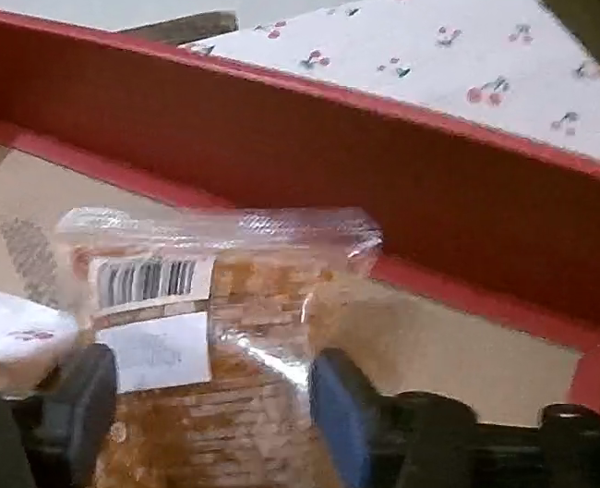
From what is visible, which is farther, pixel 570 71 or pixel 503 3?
pixel 503 3

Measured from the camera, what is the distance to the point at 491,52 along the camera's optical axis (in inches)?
10.86

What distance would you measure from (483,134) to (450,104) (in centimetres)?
10.1

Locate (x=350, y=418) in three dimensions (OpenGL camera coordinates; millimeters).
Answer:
(8, -26, -102)

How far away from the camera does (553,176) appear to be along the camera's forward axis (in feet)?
0.529

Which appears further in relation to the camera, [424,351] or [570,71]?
[570,71]

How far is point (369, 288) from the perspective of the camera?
0.221m

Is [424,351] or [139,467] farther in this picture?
[424,351]

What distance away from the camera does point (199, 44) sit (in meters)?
0.297

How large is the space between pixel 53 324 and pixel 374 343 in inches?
4.00

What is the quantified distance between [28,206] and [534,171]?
0.611 feet

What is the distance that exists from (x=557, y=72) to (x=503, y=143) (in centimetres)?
12.9

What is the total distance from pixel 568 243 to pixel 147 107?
13.5cm

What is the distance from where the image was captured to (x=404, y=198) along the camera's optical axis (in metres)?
0.195

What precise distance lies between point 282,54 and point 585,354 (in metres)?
0.174

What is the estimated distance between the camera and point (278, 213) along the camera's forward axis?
0.715 ft

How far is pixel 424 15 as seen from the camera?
0.294 m

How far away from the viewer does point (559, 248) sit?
7.15 inches

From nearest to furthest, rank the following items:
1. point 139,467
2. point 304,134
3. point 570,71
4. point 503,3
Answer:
point 139,467
point 304,134
point 570,71
point 503,3

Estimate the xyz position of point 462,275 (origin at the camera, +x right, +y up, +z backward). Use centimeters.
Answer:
(5.1, -1.0, -21.2)

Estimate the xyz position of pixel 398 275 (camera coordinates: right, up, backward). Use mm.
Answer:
(32, -10, -220)

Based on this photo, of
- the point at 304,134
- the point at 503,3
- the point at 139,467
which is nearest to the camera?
the point at 139,467

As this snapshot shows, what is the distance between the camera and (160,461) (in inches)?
6.32
